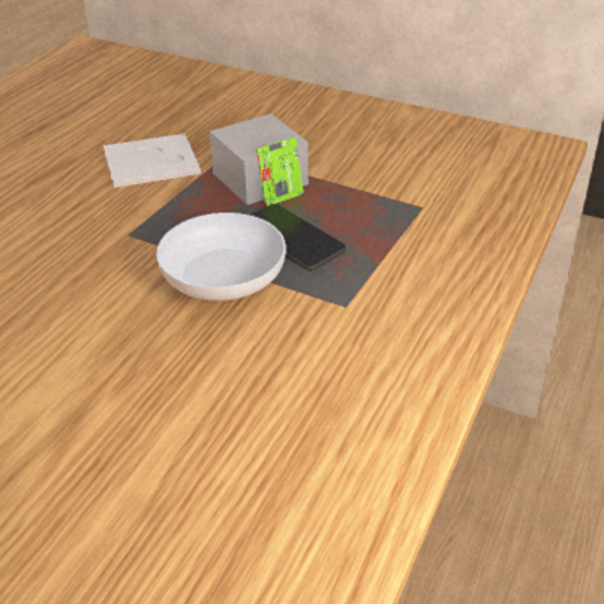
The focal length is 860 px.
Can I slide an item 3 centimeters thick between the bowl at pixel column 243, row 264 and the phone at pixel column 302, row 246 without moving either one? Nope
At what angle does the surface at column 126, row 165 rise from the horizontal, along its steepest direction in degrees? 1 deg
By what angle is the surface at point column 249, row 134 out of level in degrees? 0 deg
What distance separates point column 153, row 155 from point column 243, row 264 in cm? 33 centimeters
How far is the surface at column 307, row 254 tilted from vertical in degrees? 90 deg
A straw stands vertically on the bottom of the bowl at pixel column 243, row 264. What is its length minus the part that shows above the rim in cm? 4 centimeters
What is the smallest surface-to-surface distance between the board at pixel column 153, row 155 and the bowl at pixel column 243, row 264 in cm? 19 centimeters
